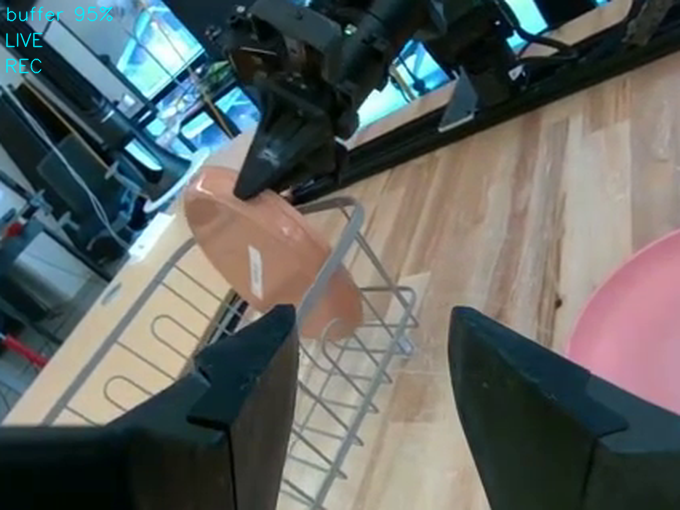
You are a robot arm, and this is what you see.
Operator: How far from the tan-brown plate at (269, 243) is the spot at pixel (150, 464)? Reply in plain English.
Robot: It comes to 34 cm.
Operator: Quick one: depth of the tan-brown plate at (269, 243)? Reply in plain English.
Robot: About 37 cm from the camera.
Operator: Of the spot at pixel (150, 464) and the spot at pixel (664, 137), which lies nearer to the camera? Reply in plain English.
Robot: The spot at pixel (150, 464) is nearer the lens.
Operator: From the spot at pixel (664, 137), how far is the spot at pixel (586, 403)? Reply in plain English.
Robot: Roughly 45 cm in a straight line.
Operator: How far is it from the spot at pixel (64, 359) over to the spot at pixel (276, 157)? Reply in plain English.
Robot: That's roughly 106 cm.
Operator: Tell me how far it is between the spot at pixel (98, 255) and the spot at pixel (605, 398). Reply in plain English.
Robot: I get 400 cm.
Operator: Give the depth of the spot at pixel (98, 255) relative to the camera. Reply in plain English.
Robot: The depth is 365 cm.
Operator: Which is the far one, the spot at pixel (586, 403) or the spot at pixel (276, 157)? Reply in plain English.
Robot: The more distant is the spot at pixel (276, 157).
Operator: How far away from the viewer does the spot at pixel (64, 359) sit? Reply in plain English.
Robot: Its depth is about 117 cm.
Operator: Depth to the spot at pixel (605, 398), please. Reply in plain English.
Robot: Approximately 7 cm.
